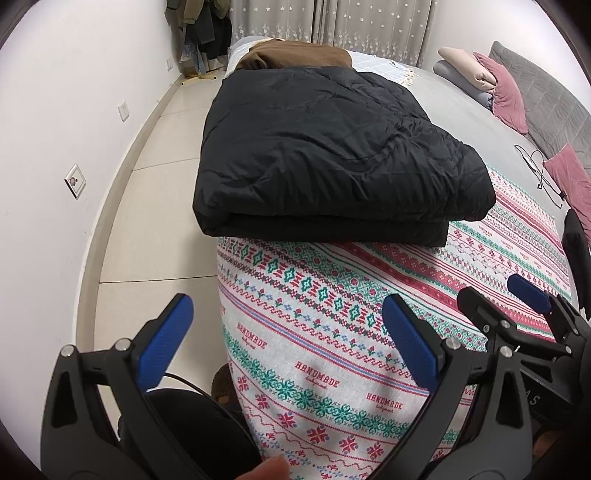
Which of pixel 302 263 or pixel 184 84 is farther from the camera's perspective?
pixel 184 84

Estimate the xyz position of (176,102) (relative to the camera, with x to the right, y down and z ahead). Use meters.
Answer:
(-0.815, -0.970, 1.341)

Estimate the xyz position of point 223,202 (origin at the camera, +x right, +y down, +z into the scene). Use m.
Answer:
(-0.050, -0.024, 0.172)

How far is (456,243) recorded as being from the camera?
25.8cm

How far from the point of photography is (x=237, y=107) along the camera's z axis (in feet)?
0.67

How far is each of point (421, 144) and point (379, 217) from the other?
85mm

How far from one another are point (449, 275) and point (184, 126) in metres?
1.38

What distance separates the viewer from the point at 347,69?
257 mm

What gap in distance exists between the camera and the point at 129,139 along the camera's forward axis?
0.88 meters

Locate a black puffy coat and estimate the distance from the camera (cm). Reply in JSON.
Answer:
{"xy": [332, 155], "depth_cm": 16.5}

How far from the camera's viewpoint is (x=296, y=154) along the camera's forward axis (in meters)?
0.17

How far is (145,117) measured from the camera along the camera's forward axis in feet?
3.40

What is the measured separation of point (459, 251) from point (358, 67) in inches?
31.27

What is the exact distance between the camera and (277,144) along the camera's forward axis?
6.64 inches

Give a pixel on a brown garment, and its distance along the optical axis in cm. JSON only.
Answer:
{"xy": [296, 55], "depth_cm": 33.7}

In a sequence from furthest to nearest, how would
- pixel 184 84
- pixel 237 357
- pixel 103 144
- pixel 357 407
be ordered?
1. pixel 184 84
2. pixel 103 144
3. pixel 237 357
4. pixel 357 407

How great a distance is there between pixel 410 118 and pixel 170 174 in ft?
3.16

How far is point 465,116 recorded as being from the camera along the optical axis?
57.0 cm

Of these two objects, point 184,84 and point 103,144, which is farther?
point 184,84
